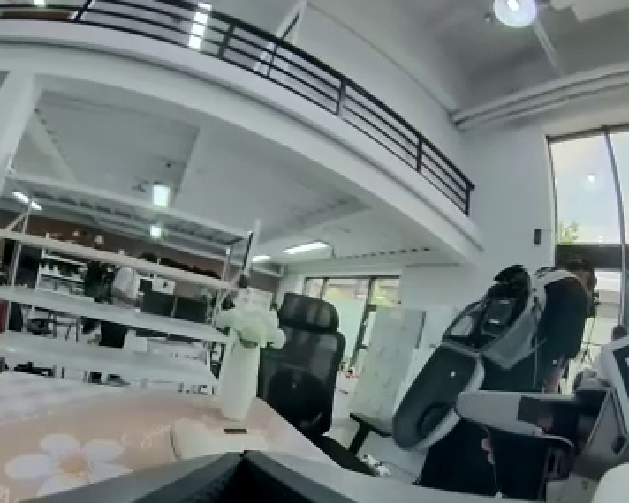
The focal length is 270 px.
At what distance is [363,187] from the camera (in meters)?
2.59

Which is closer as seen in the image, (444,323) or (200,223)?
(200,223)

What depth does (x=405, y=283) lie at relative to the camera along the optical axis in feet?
14.30

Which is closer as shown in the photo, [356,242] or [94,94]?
[94,94]

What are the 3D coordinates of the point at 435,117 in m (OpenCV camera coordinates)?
(1.871, -2.056, 4.071)

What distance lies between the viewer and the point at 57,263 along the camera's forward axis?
4.28 m

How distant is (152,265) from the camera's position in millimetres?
1596

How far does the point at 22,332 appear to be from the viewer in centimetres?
133.8

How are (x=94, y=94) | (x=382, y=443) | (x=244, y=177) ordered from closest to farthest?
1. (x=94, y=94)
2. (x=382, y=443)
3. (x=244, y=177)

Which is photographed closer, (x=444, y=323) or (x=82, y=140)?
(x=82, y=140)

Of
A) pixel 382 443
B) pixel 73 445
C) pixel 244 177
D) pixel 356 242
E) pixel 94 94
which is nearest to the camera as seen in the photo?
pixel 73 445

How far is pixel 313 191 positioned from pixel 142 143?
81.77 inches

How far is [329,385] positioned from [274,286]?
4.81 m

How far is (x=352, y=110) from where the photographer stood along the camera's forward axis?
2.96 meters

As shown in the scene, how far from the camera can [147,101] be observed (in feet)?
5.47

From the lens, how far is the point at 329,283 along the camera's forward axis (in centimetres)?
587.2

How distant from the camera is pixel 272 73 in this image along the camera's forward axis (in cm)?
248.0

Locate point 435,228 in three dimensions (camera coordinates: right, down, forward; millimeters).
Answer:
(1396, -293, 3181)

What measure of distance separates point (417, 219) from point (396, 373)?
198.9 centimetres

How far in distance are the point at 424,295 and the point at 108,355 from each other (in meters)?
4.08

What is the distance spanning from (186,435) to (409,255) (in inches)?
181.04

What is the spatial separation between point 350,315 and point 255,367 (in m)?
4.78

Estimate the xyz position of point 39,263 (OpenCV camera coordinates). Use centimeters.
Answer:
(-600.4, -9.2, 404.8)
